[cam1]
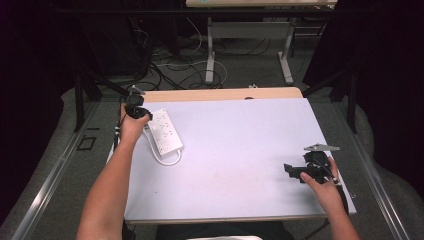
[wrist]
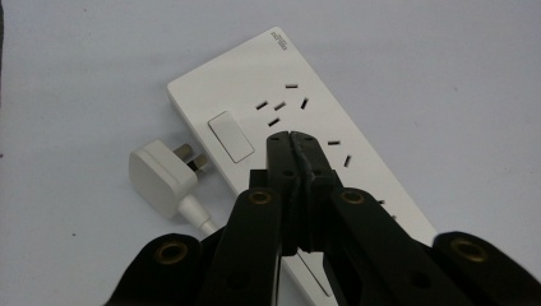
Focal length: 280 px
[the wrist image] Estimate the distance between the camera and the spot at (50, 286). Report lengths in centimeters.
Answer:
15.2cm
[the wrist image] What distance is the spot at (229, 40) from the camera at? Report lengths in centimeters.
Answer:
20.3cm
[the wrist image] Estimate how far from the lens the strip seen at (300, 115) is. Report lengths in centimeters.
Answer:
17.1cm
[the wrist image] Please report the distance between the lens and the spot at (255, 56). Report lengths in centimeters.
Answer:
17.6cm
